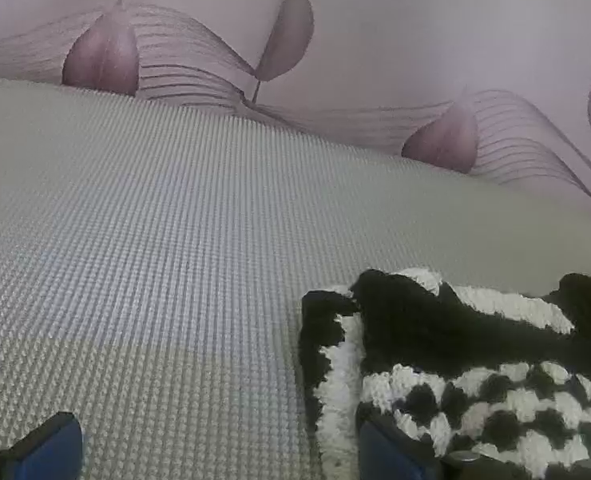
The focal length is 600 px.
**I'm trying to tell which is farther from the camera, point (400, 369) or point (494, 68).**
point (494, 68)

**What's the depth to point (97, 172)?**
~11.6 inches

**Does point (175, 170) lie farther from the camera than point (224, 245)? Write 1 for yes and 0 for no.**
1

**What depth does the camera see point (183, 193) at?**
~11.8 inches

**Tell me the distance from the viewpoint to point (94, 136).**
~13.1 inches

